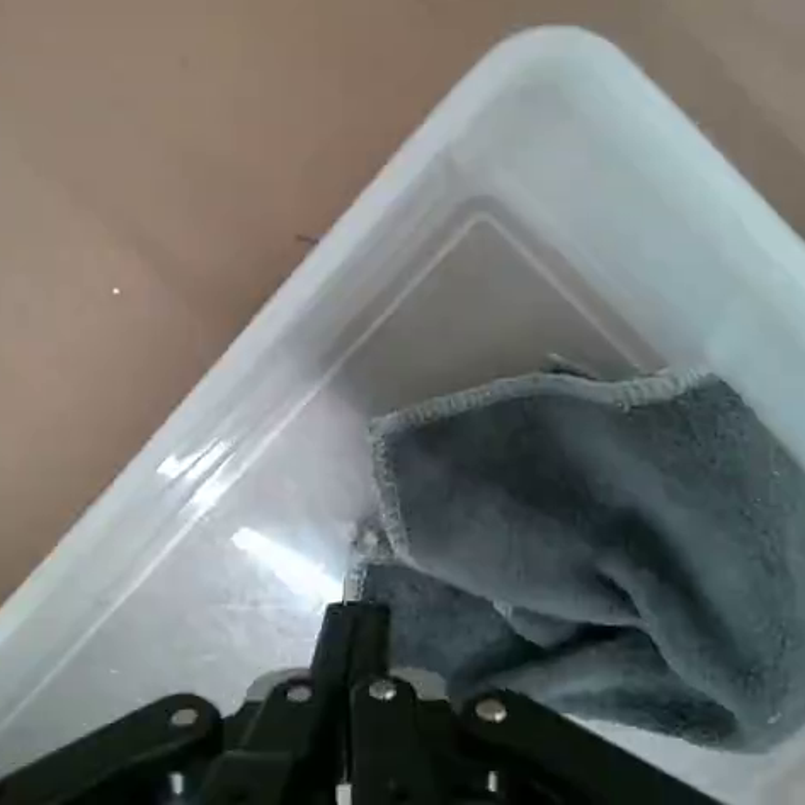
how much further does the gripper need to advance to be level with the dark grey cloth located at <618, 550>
about 2.5 centimetres
